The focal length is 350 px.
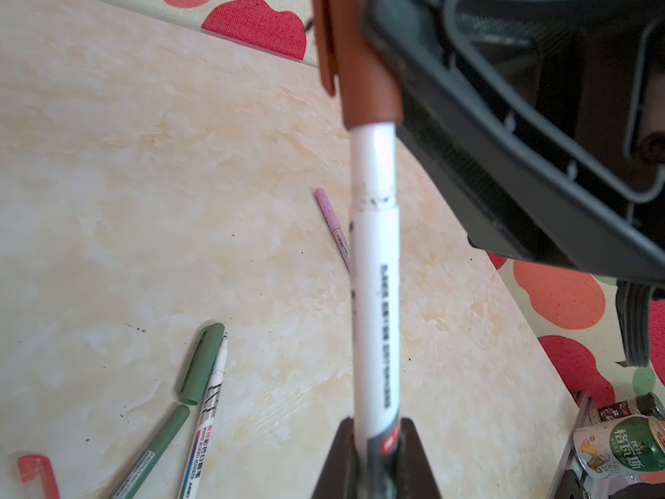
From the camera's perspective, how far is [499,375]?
0.489 meters

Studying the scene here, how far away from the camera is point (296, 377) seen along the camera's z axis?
0.324 m

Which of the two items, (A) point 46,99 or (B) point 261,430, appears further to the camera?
(A) point 46,99

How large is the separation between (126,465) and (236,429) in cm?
6.9

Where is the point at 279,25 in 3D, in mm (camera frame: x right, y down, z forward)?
(-83, -347, 574)

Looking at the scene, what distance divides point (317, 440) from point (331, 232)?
0.714ft

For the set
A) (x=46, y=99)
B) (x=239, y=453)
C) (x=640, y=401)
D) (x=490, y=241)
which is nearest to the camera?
(x=490, y=241)

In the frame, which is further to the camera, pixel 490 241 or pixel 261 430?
pixel 261 430

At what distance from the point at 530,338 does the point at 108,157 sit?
0.650 metres

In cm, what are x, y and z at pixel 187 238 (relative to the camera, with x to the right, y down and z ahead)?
(-12.8, -1.0, 33.2)

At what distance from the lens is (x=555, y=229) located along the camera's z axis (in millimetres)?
71

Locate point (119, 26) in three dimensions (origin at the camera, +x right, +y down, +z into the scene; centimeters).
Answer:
(-23.3, -23.3, 41.0)

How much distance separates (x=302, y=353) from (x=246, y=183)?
0.612 ft

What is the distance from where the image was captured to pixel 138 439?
0.247 metres

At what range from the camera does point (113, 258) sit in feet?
0.956

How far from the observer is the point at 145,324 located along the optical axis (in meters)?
0.281

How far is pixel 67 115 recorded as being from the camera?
0.328m

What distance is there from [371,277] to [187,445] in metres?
0.249

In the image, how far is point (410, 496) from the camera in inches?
2.63

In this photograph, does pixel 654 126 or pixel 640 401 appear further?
pixel 640 401

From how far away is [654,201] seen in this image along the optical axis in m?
0.066

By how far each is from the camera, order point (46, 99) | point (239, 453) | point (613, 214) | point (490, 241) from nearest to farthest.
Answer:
point (613, 214) < point (490, 241) < point (239, 453) < point (46, 99)

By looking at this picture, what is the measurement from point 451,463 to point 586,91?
393 millimetres
